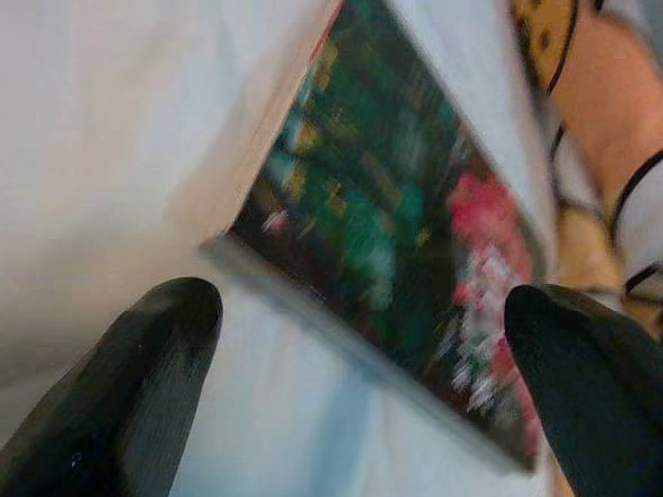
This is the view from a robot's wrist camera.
1. If I'm looking through this camera, how far away is point x=114, y=401 (millimetres)?
about 60 mm
2. The book near x=404, y=233 or point x=438, y=71, farther from camera?
point x=438, y=71
3. Estimate the real-world distance between point x=7, y=402 and the book near x=404, y=233. Answer in millimetres.
about 127 mm
4. Estimate how far point x=114, y=401 lies from point x=454, y=156 in the physical scene. Answer in millimetres.
about 188 mm
5. depth of point x=7, y=402
Answer in millimetres.
about 82 mm
6. What's the depth to point x=262, y=284 (millimetres)?
about 126 mm
